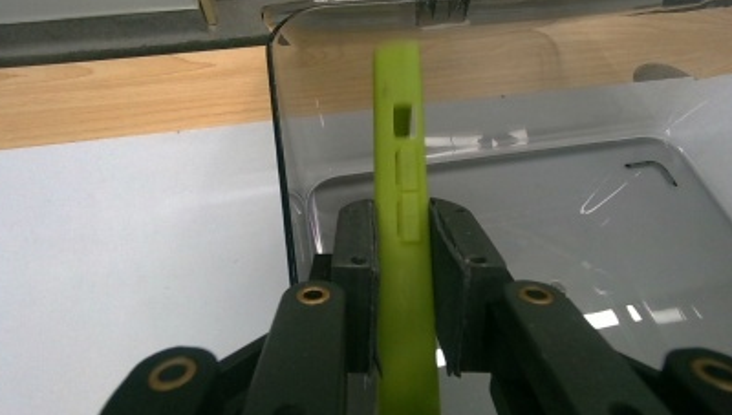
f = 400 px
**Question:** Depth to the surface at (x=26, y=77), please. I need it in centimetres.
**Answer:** 27.7 cm

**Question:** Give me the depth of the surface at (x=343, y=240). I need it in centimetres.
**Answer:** 8.8 cm

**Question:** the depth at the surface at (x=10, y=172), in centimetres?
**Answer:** 21.2 cm

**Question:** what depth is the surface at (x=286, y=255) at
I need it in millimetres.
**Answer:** 194 mm

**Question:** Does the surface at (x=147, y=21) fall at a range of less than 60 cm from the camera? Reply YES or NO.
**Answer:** NO

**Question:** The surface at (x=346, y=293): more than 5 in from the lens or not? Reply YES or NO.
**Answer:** NO

